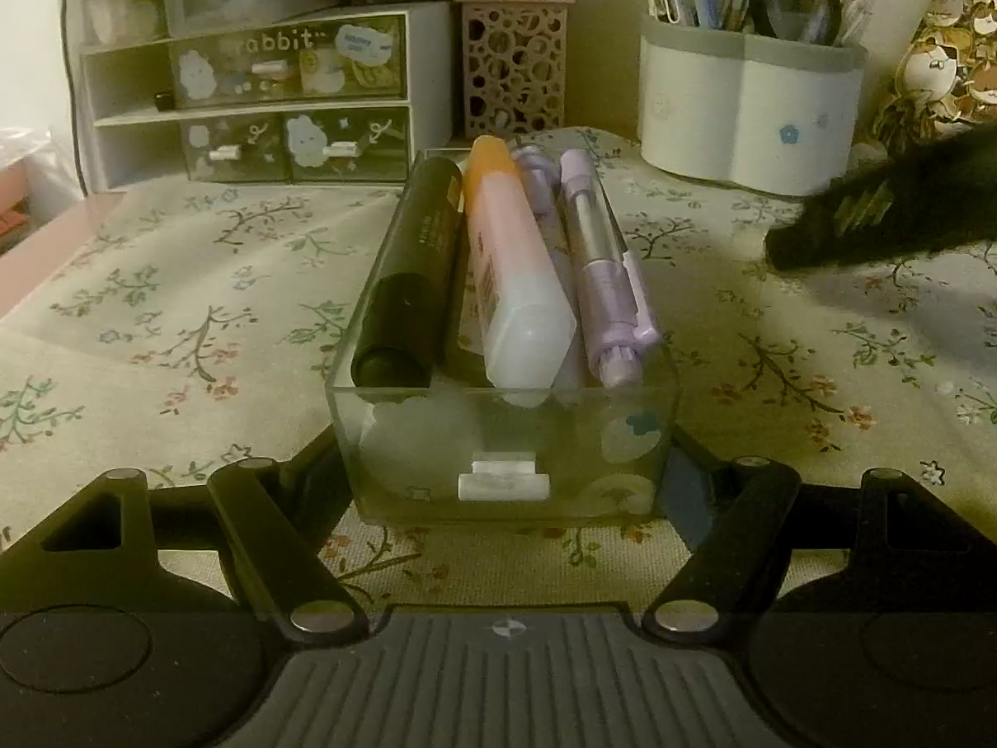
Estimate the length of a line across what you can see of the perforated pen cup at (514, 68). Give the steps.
Actual size ≈ 6.7 cm
Edges: (463, 68), (565, 68)
Size in the image = 565 − 463 = 102 px
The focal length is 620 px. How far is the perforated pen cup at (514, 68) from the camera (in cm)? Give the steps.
Distance from the camera = focal length × actual size / size in the image = 620 × 6.7 / 102 = 40.7 cm
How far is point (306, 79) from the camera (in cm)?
30.0
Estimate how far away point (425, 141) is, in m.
0.337
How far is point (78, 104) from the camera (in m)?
0.318
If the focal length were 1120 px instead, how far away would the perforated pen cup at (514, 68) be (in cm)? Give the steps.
Distance from the camera = focal length × actual size / size in the image = 1120 × 6.7 / 102 = 73.6 cm
